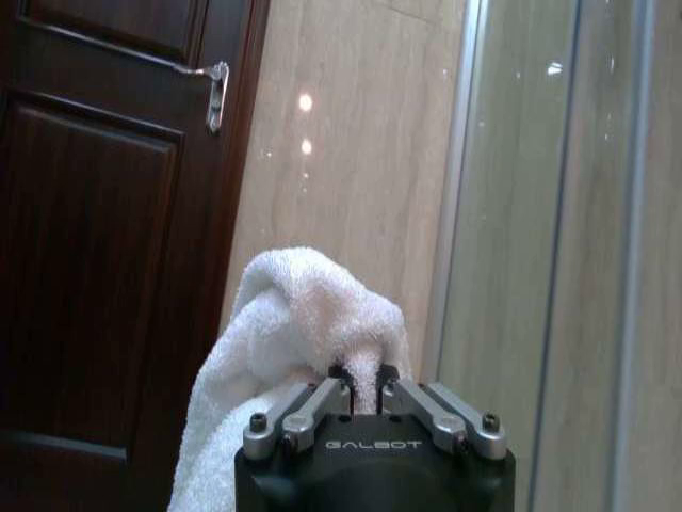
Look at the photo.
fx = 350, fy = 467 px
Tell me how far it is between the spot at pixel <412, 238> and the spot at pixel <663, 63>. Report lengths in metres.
0.495 m.
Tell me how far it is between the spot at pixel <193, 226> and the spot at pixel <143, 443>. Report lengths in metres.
0.417 m.
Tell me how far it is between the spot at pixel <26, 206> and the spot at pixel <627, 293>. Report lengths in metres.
1.187 m.
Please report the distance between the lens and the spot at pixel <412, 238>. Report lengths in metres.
0.840 m.
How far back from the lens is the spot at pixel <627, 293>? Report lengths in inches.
15.8 in.
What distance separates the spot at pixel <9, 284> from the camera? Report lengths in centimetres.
82.3 cm.
